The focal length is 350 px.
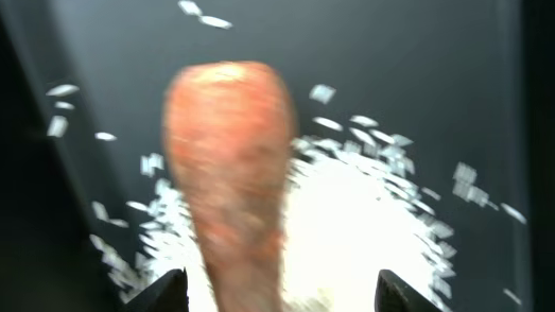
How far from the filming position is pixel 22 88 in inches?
4.30

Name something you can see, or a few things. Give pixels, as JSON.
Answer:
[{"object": "carrot-like stick", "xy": [231, 175]}]

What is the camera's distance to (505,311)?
6.22 inches

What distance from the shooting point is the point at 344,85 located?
126mm

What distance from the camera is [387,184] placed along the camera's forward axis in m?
0.136

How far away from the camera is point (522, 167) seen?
136mm

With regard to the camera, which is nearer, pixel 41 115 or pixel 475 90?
pixel 41 115

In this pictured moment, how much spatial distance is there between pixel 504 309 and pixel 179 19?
0.188m

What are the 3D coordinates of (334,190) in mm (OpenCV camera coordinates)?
(22, 13, 133)

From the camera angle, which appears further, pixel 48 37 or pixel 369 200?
pixel 369 200

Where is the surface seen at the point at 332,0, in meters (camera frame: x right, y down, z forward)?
(0.019, -0.054, 0.120)

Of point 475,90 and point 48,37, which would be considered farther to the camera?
point 475,90

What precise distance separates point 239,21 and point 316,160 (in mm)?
56

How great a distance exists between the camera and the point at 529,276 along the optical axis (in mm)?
147

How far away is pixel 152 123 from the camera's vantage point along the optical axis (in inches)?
4.68

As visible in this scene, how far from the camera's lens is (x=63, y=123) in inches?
4.52

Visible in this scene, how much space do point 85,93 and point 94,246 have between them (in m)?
0.054

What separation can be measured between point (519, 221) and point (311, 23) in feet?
0.396
